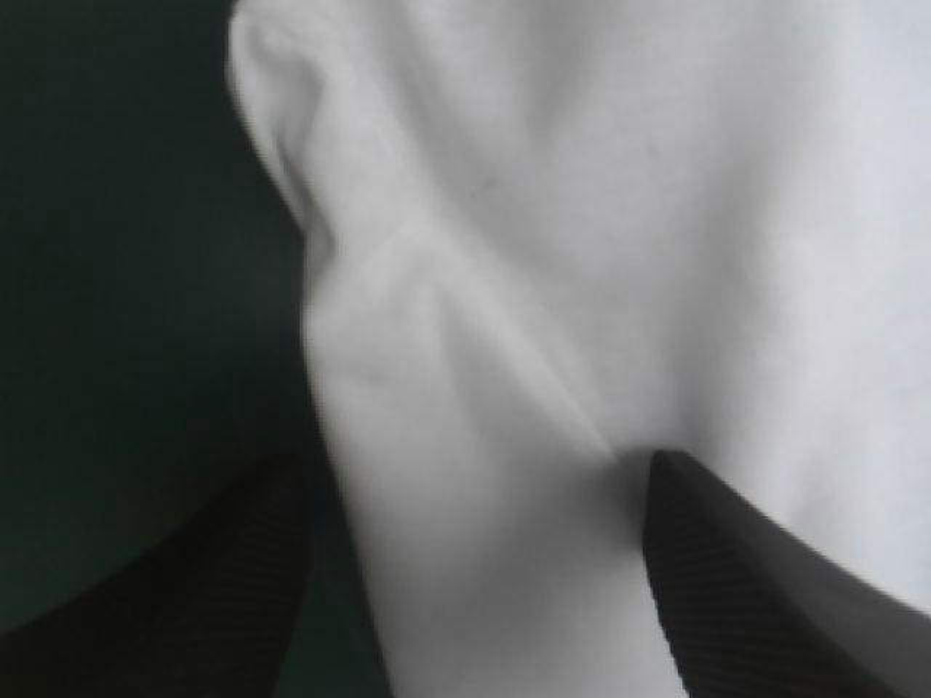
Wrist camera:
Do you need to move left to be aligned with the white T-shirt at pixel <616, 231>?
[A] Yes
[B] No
[B] No
